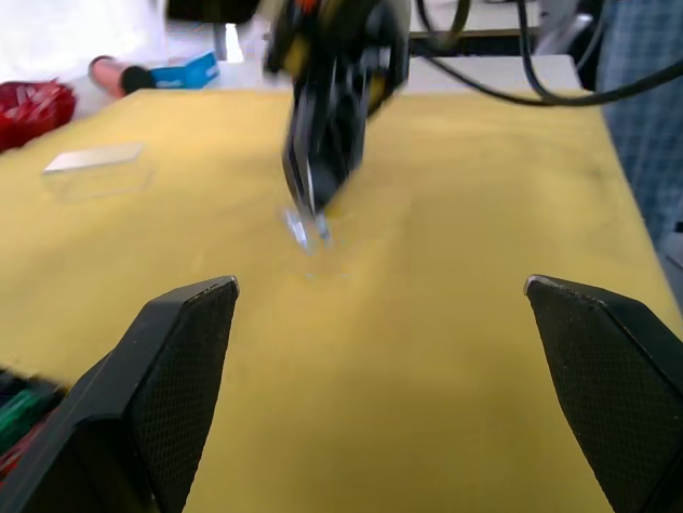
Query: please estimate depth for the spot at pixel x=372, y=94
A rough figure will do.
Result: Around 22 centimeters
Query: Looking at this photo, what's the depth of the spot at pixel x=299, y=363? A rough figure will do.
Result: Around 17 centimeters
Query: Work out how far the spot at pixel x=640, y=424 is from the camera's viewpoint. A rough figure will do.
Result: Around 6 centimeters
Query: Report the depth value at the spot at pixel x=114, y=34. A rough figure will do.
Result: Around 92 centimeters
